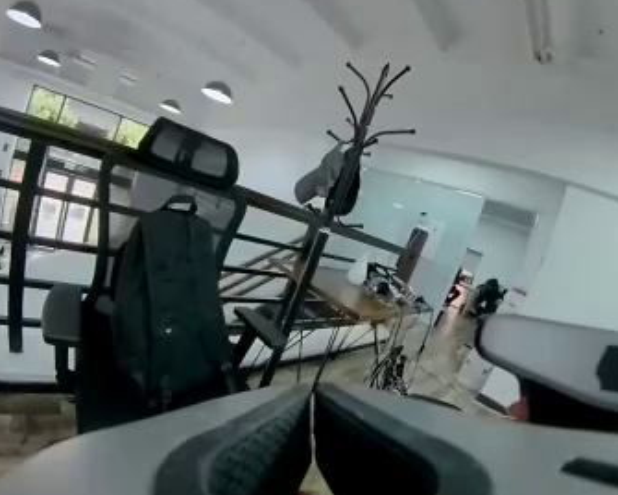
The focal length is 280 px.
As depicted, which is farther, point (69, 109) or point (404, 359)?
point (69, 109)

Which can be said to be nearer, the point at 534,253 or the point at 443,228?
the point at 534,253

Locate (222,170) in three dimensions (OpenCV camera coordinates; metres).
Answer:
(-0.310, -0.274, 0.946)

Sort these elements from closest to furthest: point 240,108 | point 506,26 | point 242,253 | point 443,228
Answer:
point 242,253 → point 506,26 → point 443,228 → point 240,108

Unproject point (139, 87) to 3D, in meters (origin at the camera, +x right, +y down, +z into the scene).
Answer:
(-3.504, -3.291, 4.716)

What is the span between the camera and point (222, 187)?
0.973 m

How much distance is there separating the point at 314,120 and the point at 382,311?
3909 millimetres

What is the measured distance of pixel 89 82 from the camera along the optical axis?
433.5 centimetres

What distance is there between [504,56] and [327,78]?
258.3 cm

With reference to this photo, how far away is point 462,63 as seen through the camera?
2694 mm

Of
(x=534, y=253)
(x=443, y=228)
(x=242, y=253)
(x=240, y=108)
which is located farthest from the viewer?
(x=240, y=108)

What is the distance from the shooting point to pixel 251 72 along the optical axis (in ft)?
14.840

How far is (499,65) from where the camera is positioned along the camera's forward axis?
242.2 cm

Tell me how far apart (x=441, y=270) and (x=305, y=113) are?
3406 mm

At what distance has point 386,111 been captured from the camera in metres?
3.517

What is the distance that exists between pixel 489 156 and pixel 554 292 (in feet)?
5.244

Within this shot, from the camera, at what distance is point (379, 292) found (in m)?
1.361

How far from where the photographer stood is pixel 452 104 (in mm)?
2894

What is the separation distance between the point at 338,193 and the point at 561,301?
8.194 feet

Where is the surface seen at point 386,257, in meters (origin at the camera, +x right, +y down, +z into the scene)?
(0.783, 0.104, 2.746)

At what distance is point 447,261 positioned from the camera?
4138 millimetres

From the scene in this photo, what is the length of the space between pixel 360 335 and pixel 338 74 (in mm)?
3761

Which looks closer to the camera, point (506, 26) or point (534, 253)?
point (506, 26)
